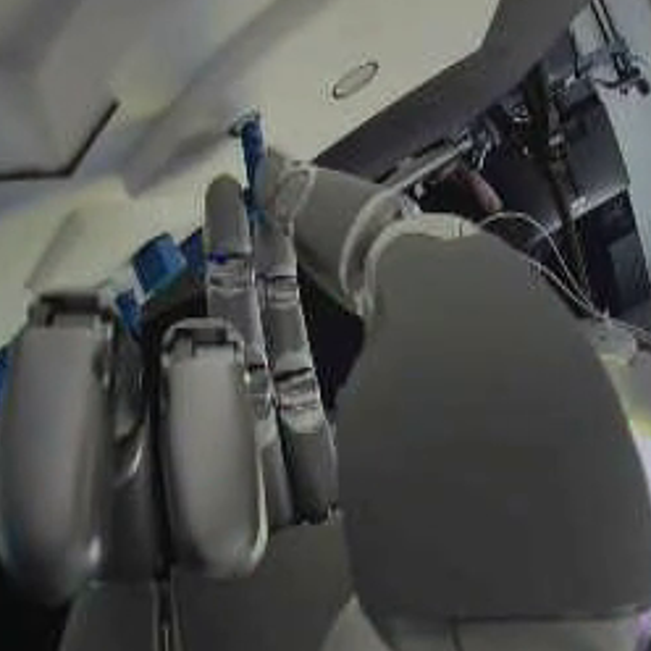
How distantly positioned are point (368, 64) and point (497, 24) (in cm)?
11.7

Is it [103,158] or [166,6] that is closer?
[166,6]

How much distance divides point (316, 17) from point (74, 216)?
0.316ft

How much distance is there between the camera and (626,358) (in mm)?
357

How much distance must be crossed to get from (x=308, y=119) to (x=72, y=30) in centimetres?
13.2

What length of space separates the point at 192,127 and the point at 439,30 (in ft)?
0.402

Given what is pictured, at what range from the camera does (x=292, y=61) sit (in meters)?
0.097

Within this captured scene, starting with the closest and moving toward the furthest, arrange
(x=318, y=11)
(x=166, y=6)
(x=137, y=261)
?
(x=166, y=6) < (x=318, y=11) < (x=137, y=261)

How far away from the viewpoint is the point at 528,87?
0.491 metres

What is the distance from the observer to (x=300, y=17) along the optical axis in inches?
3.12

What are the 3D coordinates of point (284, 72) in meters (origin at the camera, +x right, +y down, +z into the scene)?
(-0.014, -0.064, 0.100)

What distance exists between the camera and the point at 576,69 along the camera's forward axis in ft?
3.171

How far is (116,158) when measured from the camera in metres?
0.096

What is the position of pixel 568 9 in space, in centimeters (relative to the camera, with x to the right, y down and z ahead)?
(19.5, -20.8, 19.9)

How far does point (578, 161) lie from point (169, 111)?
4.718 feet

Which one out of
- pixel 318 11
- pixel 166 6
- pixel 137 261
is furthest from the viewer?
pixel 137 261

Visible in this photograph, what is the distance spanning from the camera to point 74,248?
0.122 meters

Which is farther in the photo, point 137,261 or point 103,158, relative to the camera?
point 137,261

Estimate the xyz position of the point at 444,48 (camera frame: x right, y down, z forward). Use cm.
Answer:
(6.6, -12.6, 16.9)

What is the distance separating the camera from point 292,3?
0.076m

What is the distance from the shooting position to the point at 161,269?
16.6 centimetres

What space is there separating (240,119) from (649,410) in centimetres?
50.5
